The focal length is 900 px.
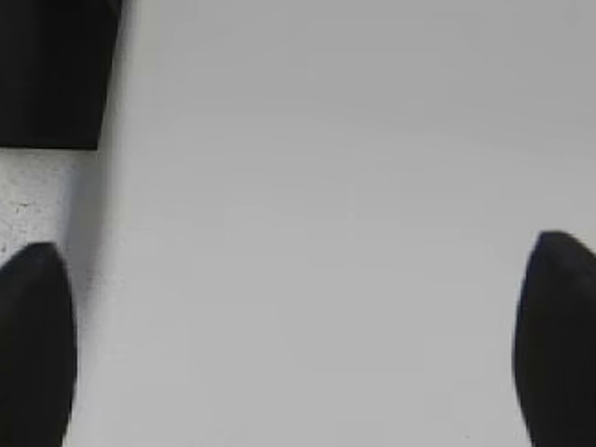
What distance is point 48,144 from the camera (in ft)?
1.300

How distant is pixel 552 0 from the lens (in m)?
0.453

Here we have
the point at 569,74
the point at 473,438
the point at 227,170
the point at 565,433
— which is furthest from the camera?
the point at 569,74

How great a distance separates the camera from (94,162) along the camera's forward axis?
1.297 ft

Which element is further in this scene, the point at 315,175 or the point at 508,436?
the point at 315,175

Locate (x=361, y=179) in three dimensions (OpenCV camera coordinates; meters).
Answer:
(0.028, -0.019, 0.396)

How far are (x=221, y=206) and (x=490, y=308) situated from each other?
0.390ft

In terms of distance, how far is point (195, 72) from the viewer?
0.422 metres

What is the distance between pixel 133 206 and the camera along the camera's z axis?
38.5cm

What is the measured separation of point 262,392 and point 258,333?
0.075ft

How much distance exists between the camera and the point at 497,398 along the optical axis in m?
0.351

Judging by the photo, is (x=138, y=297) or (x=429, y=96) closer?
(x=138, y=297)

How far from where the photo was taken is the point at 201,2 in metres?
0.445

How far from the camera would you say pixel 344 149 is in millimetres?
404

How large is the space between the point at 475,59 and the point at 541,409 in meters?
0.339

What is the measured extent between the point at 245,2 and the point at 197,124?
0.257ft

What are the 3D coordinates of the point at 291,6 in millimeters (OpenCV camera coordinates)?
(-3, -109, 445)

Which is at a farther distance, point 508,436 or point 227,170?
point 227,170

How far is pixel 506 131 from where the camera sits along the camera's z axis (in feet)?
1.352

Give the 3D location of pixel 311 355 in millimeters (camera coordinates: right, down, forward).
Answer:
(5, 51, 356)

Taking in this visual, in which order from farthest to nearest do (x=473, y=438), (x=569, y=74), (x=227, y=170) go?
(x=569, y=74)
(x=227, y=170)
(x=473, y=438)

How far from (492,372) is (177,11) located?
0.227 metres

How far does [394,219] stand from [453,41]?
107 mm
